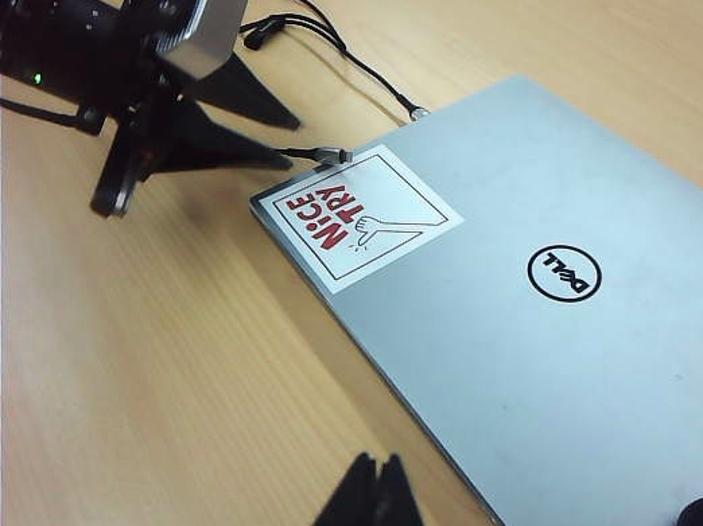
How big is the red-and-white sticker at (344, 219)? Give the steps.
Actual size ~ 8.9 cm
Edges: (295, 247), (418, 178)
Size in the image = sqrt((418 - 295)**2 + (247 - 178)**2) = 141 px
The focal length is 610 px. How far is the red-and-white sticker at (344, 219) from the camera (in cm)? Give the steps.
Distance from the camera = focal length * actual size / size in the image = 610 * 8.9 / 141 = 38.5 cm
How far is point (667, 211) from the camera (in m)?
0.36
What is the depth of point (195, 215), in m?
0.39
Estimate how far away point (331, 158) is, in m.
0.39
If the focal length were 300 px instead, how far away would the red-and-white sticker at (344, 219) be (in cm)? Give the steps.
Distance from the camera = focal length * actual size / size in the image = 300 * 8.9 / 141 = 18.9 cm
